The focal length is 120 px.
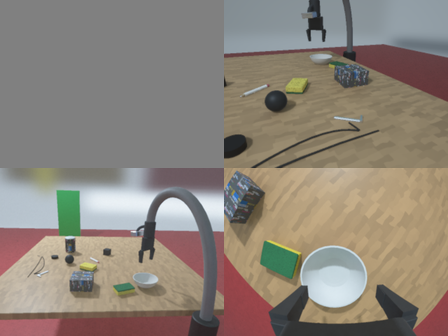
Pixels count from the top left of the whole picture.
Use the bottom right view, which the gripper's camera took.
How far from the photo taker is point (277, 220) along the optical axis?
230 millimetres

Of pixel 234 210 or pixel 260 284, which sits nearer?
pixel 234 210

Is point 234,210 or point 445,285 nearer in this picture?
point 234,210

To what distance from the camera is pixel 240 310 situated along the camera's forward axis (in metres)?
1.11

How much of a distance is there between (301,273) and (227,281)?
5.550 feet

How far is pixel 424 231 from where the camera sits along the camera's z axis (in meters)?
0.22

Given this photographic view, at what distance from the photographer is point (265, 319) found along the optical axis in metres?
1.08

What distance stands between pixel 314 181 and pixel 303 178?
3.0 centimetres

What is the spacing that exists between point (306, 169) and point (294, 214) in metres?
0.11

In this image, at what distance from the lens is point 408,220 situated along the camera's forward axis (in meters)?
0.22

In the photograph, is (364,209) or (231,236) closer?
(364,209)

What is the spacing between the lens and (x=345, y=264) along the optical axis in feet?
0.77

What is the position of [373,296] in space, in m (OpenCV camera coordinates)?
(0.089, 0.106, 0.248)

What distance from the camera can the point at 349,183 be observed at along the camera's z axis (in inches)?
8.36

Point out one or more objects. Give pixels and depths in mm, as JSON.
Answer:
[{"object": "sponge", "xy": [280, 259], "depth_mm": 218}, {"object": "box", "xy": [241, 198], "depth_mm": 168}, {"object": "bowl", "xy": [333, 276], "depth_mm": 239}]

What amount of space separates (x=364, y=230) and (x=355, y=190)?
0.09m

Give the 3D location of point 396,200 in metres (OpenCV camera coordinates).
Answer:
(0.133, -0.115, 0.213)

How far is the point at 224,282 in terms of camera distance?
1.05 m
